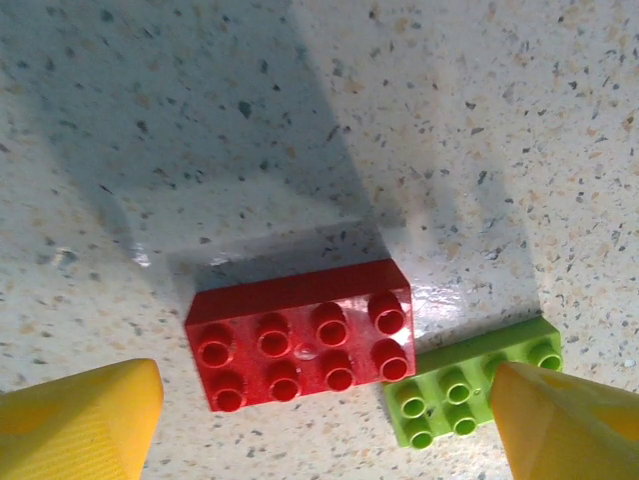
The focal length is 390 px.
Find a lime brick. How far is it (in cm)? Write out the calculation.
Pixel: (477, 379)
Endpoints: (464, 341), (490, 422)
Apparent size = √((490 - 464)² + (422 - 341)²) = 85 px
Actual size ≈ 3.1 cm
Depth = focal length × actual size / apparent size = 390 × 3.1 / 85 = 14.2 cm
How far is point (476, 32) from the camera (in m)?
0.104
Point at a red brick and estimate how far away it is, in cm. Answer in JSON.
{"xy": [299, 335], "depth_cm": 11.0}
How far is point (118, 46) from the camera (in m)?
0.096
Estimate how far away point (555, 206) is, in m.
0.125
